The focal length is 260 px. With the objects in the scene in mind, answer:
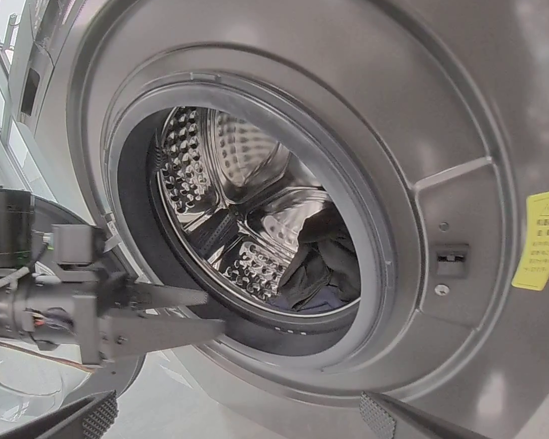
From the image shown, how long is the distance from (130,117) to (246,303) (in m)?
0.295

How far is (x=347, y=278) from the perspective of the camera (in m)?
0.322

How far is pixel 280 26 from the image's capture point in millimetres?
119

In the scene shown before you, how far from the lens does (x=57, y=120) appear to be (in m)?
0.249

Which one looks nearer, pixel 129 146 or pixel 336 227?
pixel 129 146

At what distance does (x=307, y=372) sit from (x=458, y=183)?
0.243 m

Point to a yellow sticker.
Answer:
(541,240)

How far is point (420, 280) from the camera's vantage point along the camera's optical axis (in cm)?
15.1

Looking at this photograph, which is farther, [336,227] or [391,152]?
[336,227]

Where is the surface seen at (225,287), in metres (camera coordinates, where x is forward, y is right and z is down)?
(0.394, -0.076, 0.106)

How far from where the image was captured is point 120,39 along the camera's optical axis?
161 millimetres

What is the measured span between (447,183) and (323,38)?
0.090m

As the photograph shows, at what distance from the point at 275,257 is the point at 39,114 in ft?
1.643

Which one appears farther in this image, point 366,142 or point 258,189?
point 258,189

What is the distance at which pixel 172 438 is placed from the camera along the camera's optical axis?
1.566 ft

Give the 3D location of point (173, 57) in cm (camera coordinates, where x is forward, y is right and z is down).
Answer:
(15.5, -6.3, -11.1)

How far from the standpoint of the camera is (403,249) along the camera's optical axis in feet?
0.487

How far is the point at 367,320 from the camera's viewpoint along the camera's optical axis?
182 mm
